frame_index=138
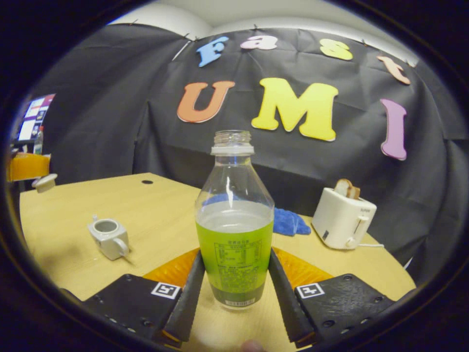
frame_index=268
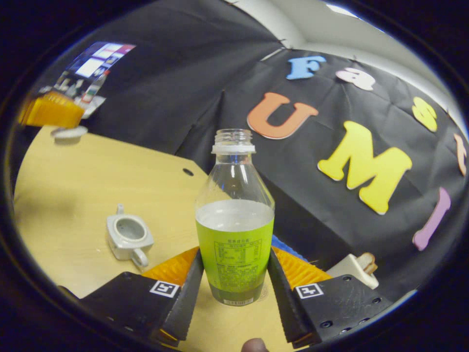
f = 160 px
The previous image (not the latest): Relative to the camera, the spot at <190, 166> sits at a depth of 28 inches.
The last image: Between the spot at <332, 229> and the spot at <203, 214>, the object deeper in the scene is the spot at <332, 229>.
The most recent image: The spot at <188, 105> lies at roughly 31 inches from the camera.
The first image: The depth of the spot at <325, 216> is 16 inches.
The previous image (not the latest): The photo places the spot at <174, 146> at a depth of 30 inches.
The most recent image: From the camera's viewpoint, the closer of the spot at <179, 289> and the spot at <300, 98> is the spot at <179, 289>.
